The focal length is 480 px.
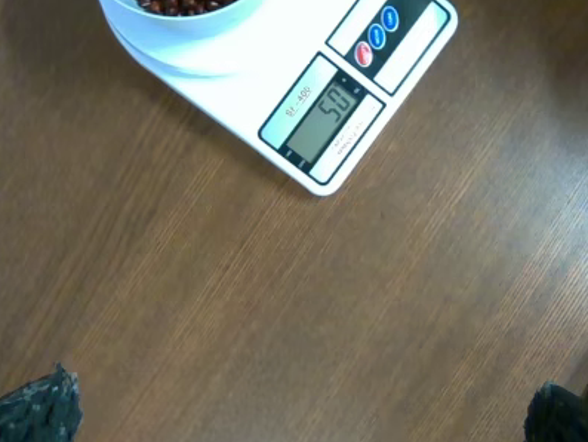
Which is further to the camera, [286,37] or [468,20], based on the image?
[468,20]

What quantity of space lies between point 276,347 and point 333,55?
195 millimetres

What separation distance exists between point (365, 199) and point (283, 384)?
0.136 m

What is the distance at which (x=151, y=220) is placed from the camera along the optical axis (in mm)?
330

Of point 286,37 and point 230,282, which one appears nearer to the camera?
point 286,37

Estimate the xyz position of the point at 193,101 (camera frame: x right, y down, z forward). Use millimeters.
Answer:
(-64, -76, 312)

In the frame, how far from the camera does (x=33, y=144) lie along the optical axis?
0.337 metres

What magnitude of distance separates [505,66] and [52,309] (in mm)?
351

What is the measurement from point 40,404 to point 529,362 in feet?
1.033

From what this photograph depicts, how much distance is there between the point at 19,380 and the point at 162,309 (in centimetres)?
10.8

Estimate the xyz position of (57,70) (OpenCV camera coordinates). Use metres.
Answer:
(-0.163, -0.104, 0.340)

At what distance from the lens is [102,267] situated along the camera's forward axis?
1.081 ft

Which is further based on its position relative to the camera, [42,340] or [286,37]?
[42,340]

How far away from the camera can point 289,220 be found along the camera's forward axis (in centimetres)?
32.7

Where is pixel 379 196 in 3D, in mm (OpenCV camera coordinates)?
(58, -16, 325)

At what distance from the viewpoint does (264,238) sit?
1.071 ft

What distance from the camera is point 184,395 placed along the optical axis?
12.68 inches

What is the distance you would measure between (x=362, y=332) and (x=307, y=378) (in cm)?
4.8

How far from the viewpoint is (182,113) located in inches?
13.15

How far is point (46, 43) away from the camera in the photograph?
0.341 metres

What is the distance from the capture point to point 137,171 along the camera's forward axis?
1.092 ft
